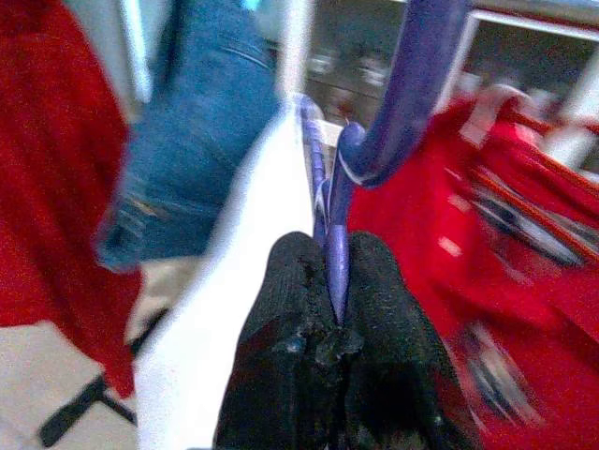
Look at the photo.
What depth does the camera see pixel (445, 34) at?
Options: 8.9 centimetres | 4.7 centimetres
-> 4.7 centimetres
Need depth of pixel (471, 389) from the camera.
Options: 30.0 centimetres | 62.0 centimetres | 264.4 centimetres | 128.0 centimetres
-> 30.0 centimetres
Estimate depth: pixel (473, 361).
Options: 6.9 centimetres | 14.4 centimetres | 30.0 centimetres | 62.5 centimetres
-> 30.0 centimetres
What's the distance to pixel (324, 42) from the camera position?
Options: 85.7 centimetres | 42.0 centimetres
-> 85.7 centimetres
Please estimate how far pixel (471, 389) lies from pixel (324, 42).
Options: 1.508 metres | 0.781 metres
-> 0.781 metres
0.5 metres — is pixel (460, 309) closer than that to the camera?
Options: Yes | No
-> Yes
